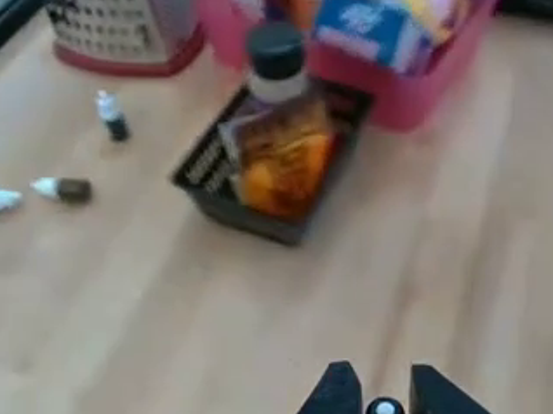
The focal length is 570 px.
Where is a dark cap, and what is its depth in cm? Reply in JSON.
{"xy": [277, 47], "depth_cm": 41.2}
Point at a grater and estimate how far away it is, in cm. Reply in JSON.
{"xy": [122, 13], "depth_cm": 52.3}
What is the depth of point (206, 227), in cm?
46.6
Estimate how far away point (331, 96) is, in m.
0.480
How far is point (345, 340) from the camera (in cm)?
40.9
